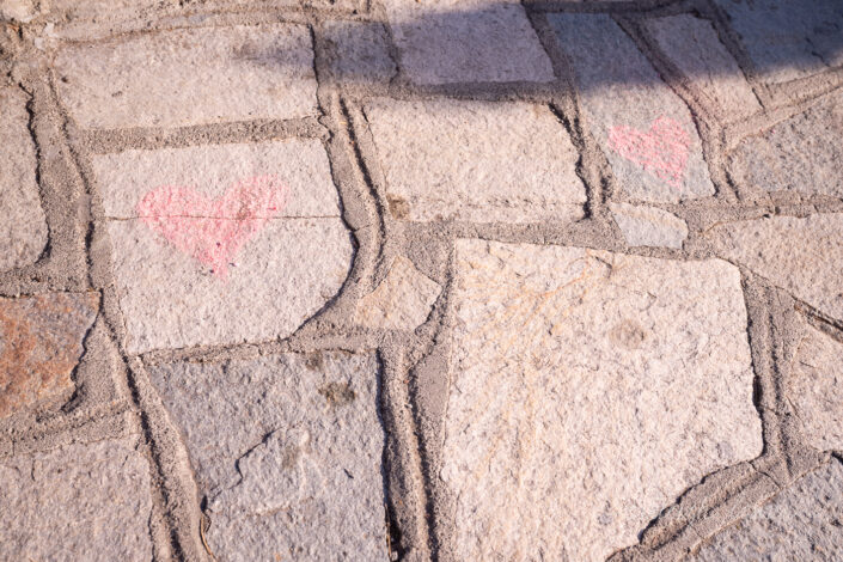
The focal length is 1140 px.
* **object length the rectangular paving stone near column 189, row 78:** 0.3 m.
